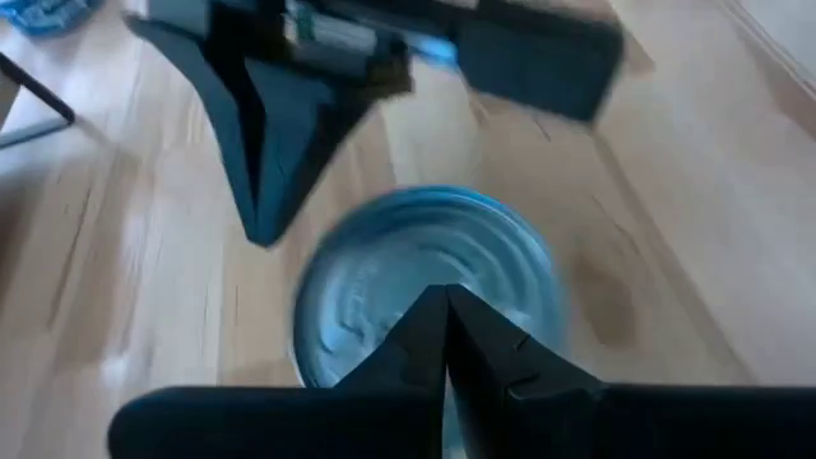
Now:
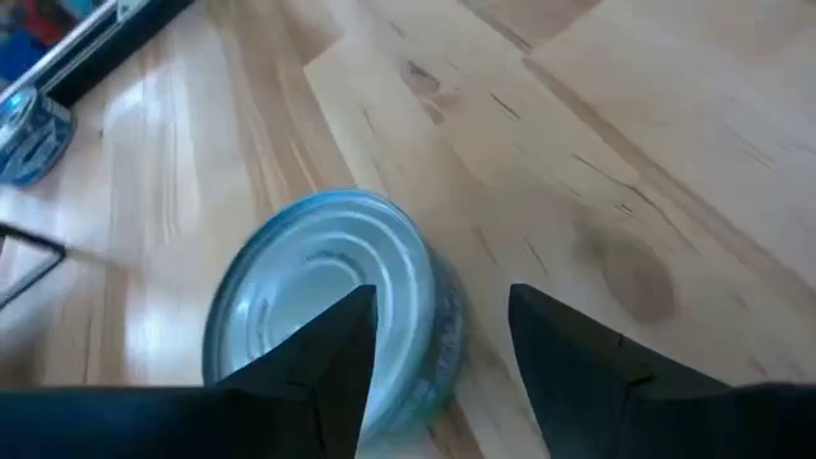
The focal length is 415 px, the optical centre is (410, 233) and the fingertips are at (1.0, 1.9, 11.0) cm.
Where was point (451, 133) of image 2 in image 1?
[489, 135]
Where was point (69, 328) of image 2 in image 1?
[64, 195]
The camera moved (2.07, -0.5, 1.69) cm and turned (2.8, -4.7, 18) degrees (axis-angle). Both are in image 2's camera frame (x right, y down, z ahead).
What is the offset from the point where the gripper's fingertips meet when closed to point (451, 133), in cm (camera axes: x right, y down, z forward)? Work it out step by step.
In image 1: (489, 135)
Lens distortion: small
Corrected for the turn = (489, 135) rotated by (-2.8, 4.7, -18) degrees = (492, 130)
Disparity in x = 492 − 451 = 41 px
Pixels from centre = 492 − 410 = 82 px
Depth = (focal length × move right − pixels from centre × move ahead) ÷ disparity = (415 × 2.07 − 82 × 1.69) ÷ 41 = (859.05 − 138.58) ÷ 41 = 720.47 ÷ 41 = 17.6 cm
Right of the camera = (x − centre x) × depth ÷ focal length = (451 − 410) × 17.6 ÷ 415 = 1.7 cm
Down from the camera = (y − centre y) × depth ÷ focal length = (133 − 233) × 17.6 ÷ 415 = -4.2 cm
From the fingertips = (right, down, depth) − fingertips = (1.7, -4.2, 17.6) − (1.0, 1.9, 11.0) = (0.7, -6.1, 6.6) cm
If I closed now, would that point be between the fingertips? no
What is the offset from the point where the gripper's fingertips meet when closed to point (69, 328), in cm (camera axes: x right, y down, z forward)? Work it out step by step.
In image 1: (64, 195)
Lens distortion: small
Corrected for the turn = (64, 195) rotated by (-2.8, 4.7, -18) degrees = (125, 314)
Disparity in x = 125 − 69 = 56 px
Pixels from centre = 125 − 410 = -285 px
Depth = (focal length × move right − pixels from centre × move ahead) ÷ disparity = (415 × 2.07 − (-285) × 1.69) ÷ 56 = (859.05 − (-481.65)) ÷ 56 = 1340.7 ÷ 56 = 23.9 cm
Right of the camera ≈ -20.0 cm
Down from the camera ≈ 5.6 cm
From the fingertips = (right, down, depth) − fingertips = (-20.0, 5.6, 23.9) − (1.0, 1.9, 11.0) = (-21.0, 3.7, 12.9) cm
If I closed now, would that point be between the fingertips? no
